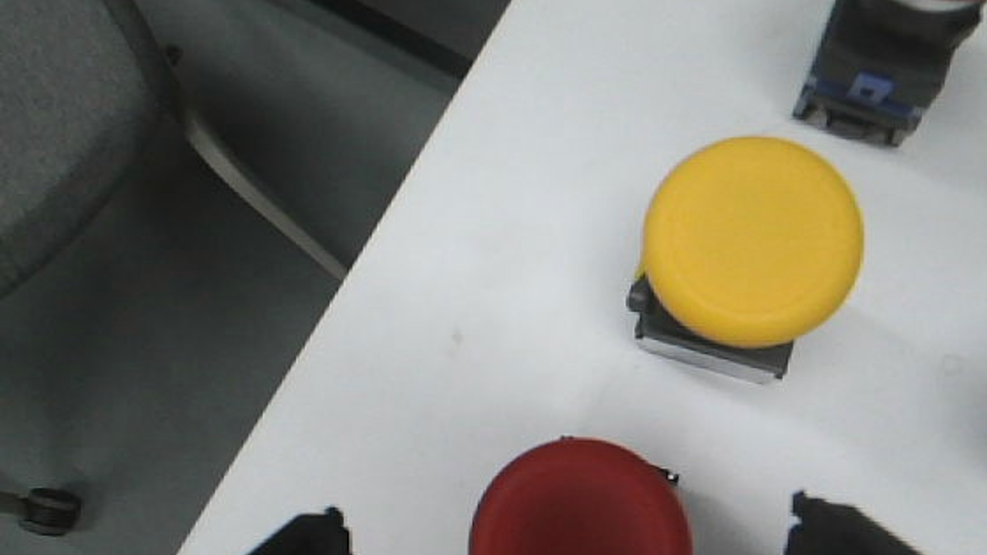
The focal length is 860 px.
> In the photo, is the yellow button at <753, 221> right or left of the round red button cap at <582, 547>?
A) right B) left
A) right
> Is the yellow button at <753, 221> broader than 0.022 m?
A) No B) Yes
B) Yes
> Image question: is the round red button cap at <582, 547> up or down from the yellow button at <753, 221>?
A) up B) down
B) down
